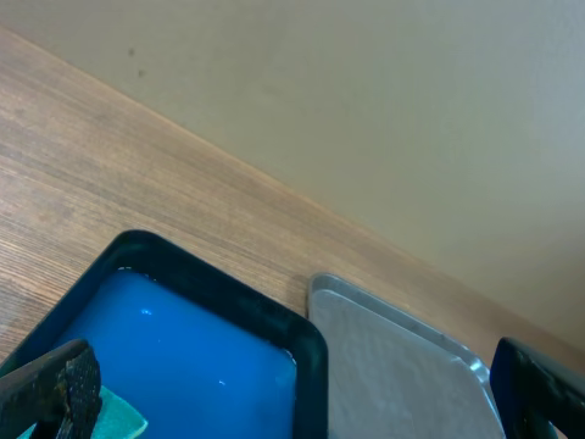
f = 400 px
### Taking pixel x=185, y=74 as the reference, how far behind it is pixel x=384, y=212 in depth? Roughly is fine.
Roughly 13 centimeters

### What's the camera depth reading for pixel x=383, y=295? Roughly is fine.
Roughly 54 centimeters

### For this image, determine the depth of pixel x=95, y=76. Roughly is fine.
Roughly 54 centimeters

### Is pixel x=405, y=82 more distant from the camera than 100 centimeters?
No

### Is pixel x=306, y=294 out past 83 centimeters from the camera?
No

### Can you tell how far pixel x=162, y=293 is from the camera? Roughly is fine.
Roughly 32 centimeters

### Not the pixel distance, the real one: how far is pixel x=405, y=82 from pixel x=383, y=295? Roughly is fine.
Roughly 30 centimeters

